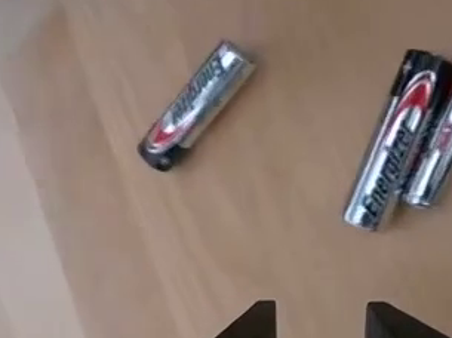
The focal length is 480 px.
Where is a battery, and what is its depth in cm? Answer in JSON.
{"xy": [227, 68], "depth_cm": 15.5}
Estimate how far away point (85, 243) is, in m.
0.201
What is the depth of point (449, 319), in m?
0.135
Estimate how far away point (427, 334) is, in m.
0.084
